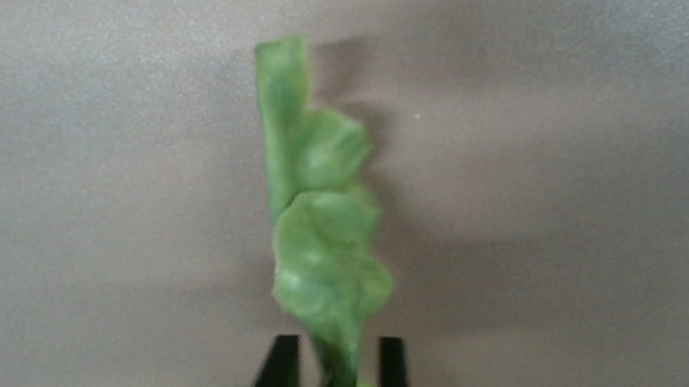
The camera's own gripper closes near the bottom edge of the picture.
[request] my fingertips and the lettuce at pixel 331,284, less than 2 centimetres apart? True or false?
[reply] false
